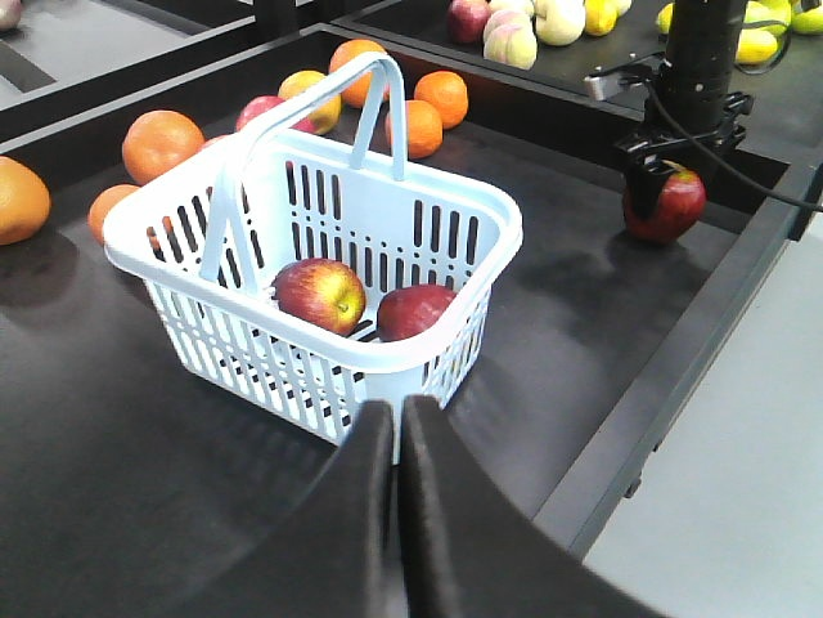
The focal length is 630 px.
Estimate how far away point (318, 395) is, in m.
0.436
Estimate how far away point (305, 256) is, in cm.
62.1
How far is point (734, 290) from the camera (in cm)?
48.7
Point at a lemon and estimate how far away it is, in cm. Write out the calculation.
Pixel: (755, 44)
Endpoints: (756, 30), (756, 63)
Size in the image = 63 - 30 = 33 px
Actual size ≈ 5.0 cm
Depth = focal length * actual size / size in the image = 630 * 5.0 / 33 = 95.5 cm
